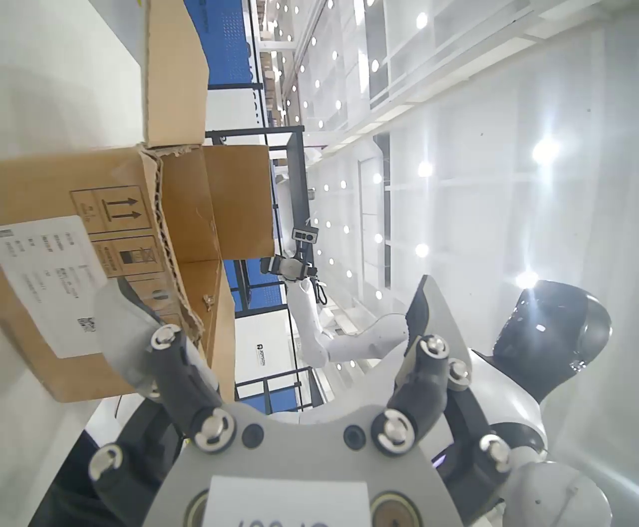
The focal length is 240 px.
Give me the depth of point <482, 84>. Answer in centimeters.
Looks like 347.6 cm.

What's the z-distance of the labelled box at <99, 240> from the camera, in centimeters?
Approximately 17.3 cm.

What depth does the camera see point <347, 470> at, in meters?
Roughly 0.052 m from the viewpoint.

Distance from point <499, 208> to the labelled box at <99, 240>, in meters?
Best guess: 4.859 m.

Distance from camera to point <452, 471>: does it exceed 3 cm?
Yes.

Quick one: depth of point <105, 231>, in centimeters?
17.1 cm, roughly.

